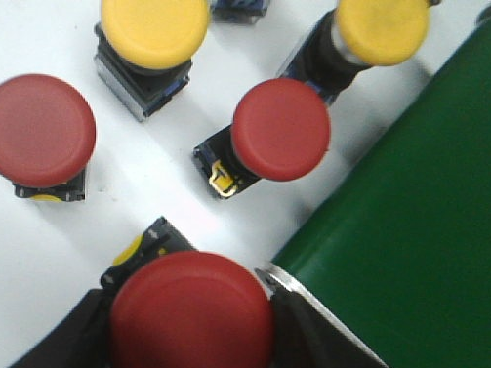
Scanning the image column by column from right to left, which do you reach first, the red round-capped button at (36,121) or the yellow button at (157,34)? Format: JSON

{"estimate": "the yellow button"}

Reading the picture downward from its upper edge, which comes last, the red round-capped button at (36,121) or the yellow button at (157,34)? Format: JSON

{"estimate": "the red round-capped button"}

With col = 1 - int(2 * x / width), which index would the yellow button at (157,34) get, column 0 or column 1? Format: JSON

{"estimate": "column 1"}

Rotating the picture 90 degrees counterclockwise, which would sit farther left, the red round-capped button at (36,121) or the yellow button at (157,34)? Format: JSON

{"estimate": "the yellow button"}

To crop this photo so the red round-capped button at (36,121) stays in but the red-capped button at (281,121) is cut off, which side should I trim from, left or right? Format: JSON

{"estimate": "right"}

